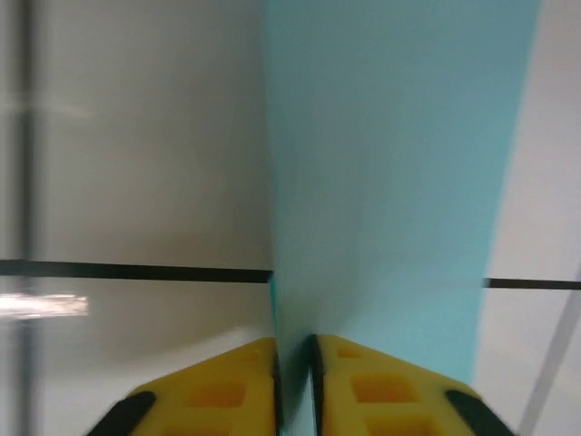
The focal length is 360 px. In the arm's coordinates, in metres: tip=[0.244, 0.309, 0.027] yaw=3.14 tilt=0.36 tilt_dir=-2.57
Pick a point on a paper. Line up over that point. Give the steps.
Paper: at (390, 182)
Going straight down, the gripper lands at: (281, 323)
Offset right in the image: about 0.034 m
Offset up in the image: about 0.041 m
Image right, in the arm's axes = (cos(yaw), sin(yaw)) = (cos(3.14), sin(3.14)) = (-1.000, 0.002)
Image up, in the arm's axes = (-sin(yaw), cos(yaw)) = (-0.002, -1.000)
Move = offset right * image right + offset up * image up = 0.034 * (-1.000, 0.002) + 0.041 * (-0.002, -1.000) = (-0.034, -0.041) m
New position = tip + move = (0.244, 0.309) + (-0.034, -0.041) = (0.210, 0.268) m
Distance to move = sqrt((-0.034)^2 + (-0.041)^2) = 0.053 m
Lined up before moving (within 0.02 m)? 0.053 >= 0.02, so no
